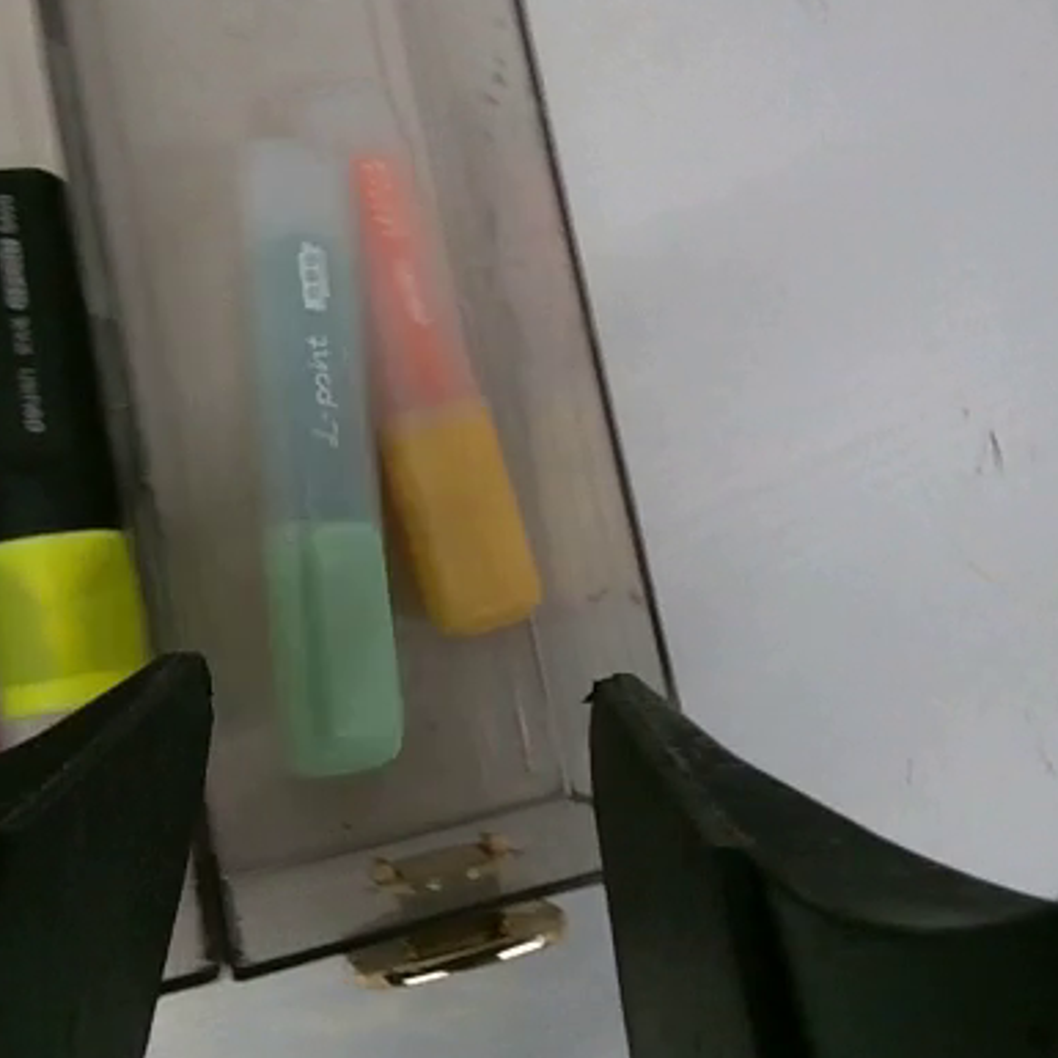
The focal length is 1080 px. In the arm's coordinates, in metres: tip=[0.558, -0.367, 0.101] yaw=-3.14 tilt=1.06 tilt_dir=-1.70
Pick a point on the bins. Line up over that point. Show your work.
Bins: at (581, 479)
Where the gripper would land: (339, 706)
Gap right in the picture ≈ 0.055 m
Gap up in the picture ≈ 0.052 m
Picture right, in the arm's axes = (cos(yaw), sin(yaw)) = (cos(-3.14), sin(-3.14)) = (-1.000, -0.002)
Picture up, in the arm's axes = (-sin(yaw), cos(yaw)) = (0.002, -1.000)
Move = gap right × picture right + gap up × picture up = 0.055 × (-1.000, -0.002) + 0.052 × (0.002, -1.000) = (-0.055, -0.052) m
Goal = tip + move = (0.558, -0.367) + (-0.055, -0.052) = (0.503, -0.419) m
Length of the move = √((-0.055)² + (-0.052)²) = 0.076 m
Lined up before the move (within 0.02 m)? 0.076 ≥ 0.02, so no
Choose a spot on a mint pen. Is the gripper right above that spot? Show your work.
Mint pen: at (320, 534)
Where the gripper would land: (339, 706)
Gap right in the picture ≈ -0.003 m
Gap up in the picture ≈ 0.035 m
Picture right, in the arm's axes = (cos(yaw), sin(yaw)) = (cos(-3.14), sin(-3.14)) = (-1.000, -0.002)
Picture up, in the arm's axes = (-sin(yaw), cos(yaw)) = (0.002, -1.000)
Move = gap right × picture right + gap up × picture up = -0.003 × (-1.000, -0.002) + 0.035 × (0.002, -1.000) = (0.003, -0.035) m
Goal = tip + move = (0.558, -0.367) + (0.003, -0.035) = (0.561, -0.402) m
Length of the move = √(0.003² + (-0.035)²) = 0.035 m
Lined up (within 0.02 m)? 0.035 ≥ 0.02, so no
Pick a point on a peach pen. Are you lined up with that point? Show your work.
Peach pen: at (443, 452)
Where the gripper would land: (339, 706)
Gap right in the picture ≈ 0.020 m
Gap up in the picture ≈ 0.051 m
Picture right, in the arm's axes = (cos(yaw), sin(yaw)) = (cos(-3.14), sin(-3.14)) = (-1.000, -0.002)
Picture up, in the arm's axes = (-sin(yaw), cos(yaw)) = (0.002, -1.000)
Move = gap right × picture right + gap up × picture up = 0.020 × (-1.000, -0.002) + 0.051 × (0.002, -1.000) = (-0.020, -0.051) m
Goal = tip + move = (0.558, -0.367) + (-0.020, -0.051) = (0.538, -0.418) m
Length of the move = √((-0.020)² + (-0.051)²) = 0.055 m
Lined up (within 0.02 m)? 0.055 ≥ 0.02, so no
